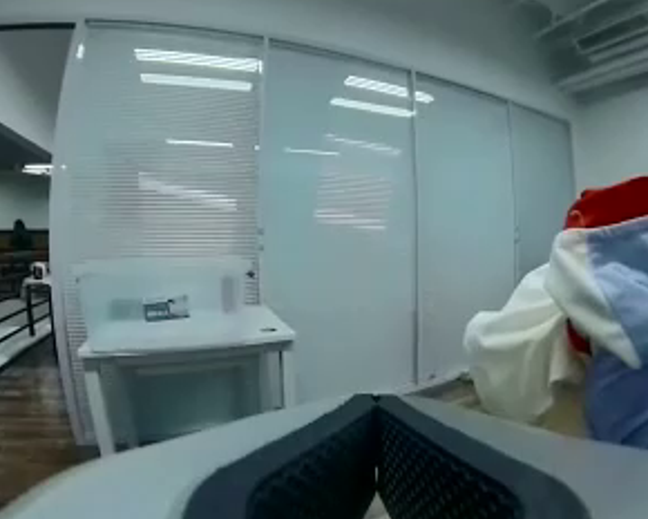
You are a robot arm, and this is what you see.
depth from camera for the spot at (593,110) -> About 269.4 centimetres.
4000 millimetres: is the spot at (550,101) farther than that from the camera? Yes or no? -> No.
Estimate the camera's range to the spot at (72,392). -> About 155.4 centimetres.
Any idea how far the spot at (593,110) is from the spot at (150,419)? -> About 459.7 centimetres.
